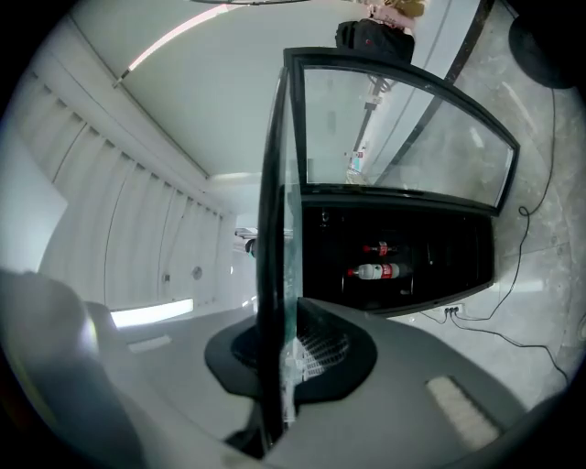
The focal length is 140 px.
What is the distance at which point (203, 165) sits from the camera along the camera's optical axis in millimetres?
1651

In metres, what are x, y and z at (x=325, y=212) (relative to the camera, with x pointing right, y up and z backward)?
(0.097, 0.065, -0.439)

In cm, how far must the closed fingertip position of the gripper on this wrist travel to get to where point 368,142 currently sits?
157.5

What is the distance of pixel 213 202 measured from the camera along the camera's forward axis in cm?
237.0

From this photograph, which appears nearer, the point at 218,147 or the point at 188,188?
the point at 218,147

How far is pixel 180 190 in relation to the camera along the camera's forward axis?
168.5 cm

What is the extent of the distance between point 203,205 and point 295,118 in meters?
2.682

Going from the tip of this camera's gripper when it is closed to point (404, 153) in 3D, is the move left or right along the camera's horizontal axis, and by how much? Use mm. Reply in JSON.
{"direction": "right", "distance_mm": 1105}

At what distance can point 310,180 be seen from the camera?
360mm

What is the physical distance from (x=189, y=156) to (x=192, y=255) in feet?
5.153

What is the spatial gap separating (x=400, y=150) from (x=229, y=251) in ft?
10.773

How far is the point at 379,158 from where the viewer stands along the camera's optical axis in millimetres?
1212

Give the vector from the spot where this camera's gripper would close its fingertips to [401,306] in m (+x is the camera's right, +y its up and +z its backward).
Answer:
(0.351, -0.187, -0.244)

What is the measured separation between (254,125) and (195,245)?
2104mm

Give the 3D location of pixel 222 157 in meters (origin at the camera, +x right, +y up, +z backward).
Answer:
(-0.949, 0.987, -1.537)

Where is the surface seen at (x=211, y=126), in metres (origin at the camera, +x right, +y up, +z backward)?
(-0.865, 1.093, -1.078)

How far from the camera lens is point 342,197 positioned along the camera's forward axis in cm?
36.0

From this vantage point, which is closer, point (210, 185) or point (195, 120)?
point (195, 120)

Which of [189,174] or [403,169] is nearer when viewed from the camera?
[403,169]

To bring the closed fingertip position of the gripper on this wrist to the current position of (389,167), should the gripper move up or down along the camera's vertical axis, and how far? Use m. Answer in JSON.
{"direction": "up", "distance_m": 0.802}

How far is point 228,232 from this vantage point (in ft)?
9.463

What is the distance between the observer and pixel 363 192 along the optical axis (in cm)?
35.2

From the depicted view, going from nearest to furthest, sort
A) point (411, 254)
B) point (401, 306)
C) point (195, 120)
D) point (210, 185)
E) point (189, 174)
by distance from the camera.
point (401, 306)
point (411, 254)
point (195, 120)
point (189, 174)
point (210, 185)

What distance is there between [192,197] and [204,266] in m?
1.288

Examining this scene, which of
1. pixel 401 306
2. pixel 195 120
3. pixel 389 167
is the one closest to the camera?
pixel 401 306

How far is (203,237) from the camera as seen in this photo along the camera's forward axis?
2.329m

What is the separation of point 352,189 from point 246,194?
207.2 cm
